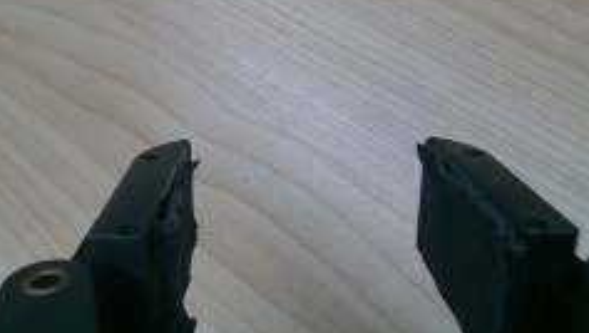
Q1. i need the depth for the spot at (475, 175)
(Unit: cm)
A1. 8.5 centimeters

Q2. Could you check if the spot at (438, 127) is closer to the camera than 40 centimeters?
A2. Yes

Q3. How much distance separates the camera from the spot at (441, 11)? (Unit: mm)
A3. 194 millimeters

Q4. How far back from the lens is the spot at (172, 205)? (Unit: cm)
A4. 8.1 centimeters

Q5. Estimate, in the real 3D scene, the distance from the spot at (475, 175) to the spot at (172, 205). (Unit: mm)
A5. 47 millimeters

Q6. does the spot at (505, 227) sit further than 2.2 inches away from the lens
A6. Yes

